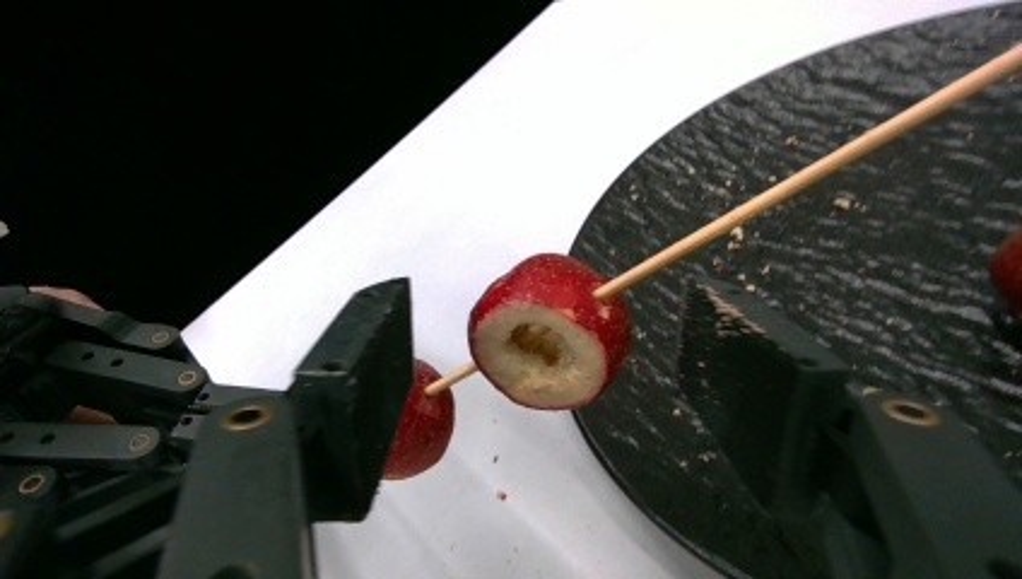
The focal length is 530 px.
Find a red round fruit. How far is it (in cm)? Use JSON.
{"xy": [548, 331], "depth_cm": 10.2}
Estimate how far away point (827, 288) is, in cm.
15.1
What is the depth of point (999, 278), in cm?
11.6
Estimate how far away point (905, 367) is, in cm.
12.6
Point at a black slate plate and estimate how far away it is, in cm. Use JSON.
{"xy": [871, 268], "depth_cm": 14.8}
